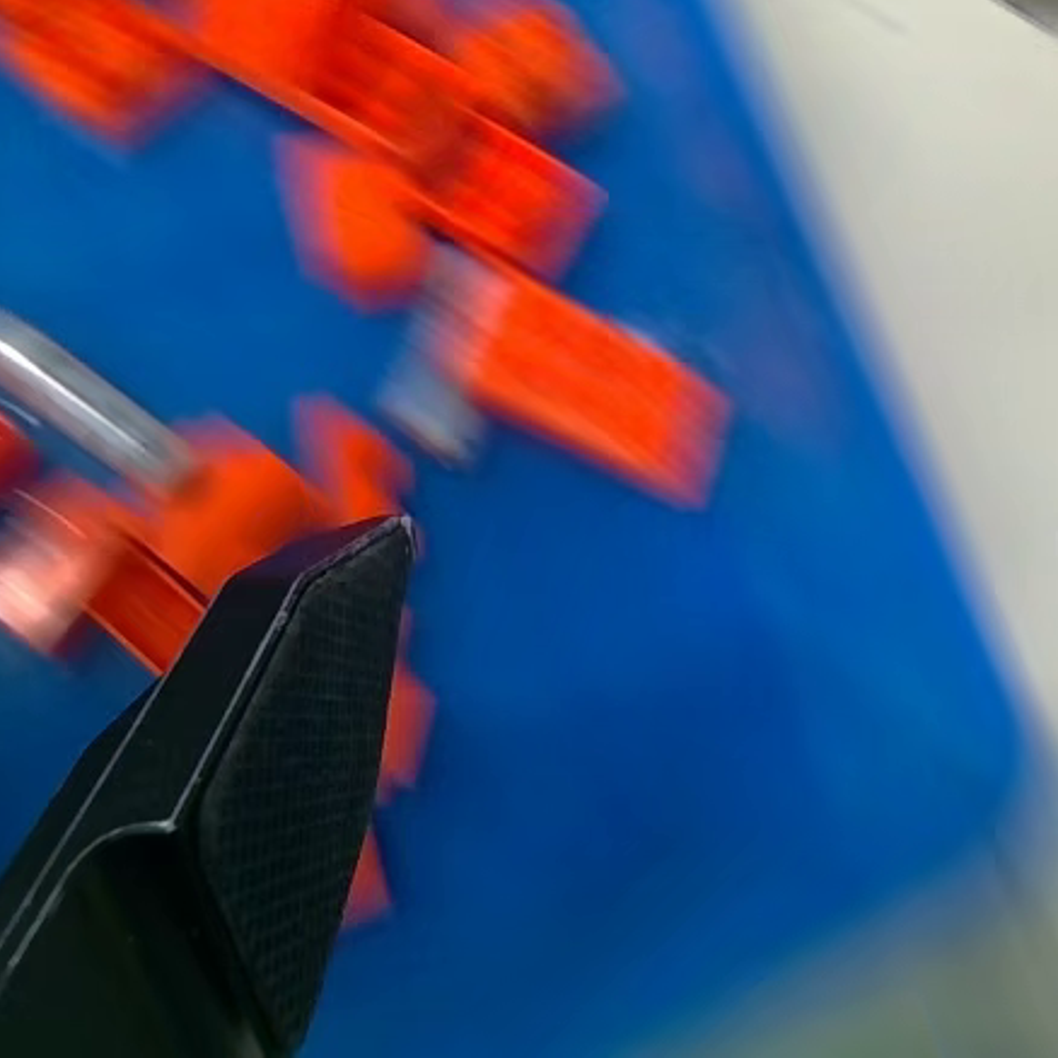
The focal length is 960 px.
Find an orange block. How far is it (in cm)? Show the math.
Position in the image: (537, 358)
Edge pixels: (560, 443), (618, 329)
Size in the image = √((618 − 560)² + (443 − 329)²) = 128 px
Actual size ≈ 3.0 cm
Distance = focal length × actual size / size in the image = 960 × 3.0 / 128 = 22.5 cm
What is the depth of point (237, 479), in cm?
19.1
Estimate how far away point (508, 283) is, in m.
0.22
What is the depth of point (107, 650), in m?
0.18
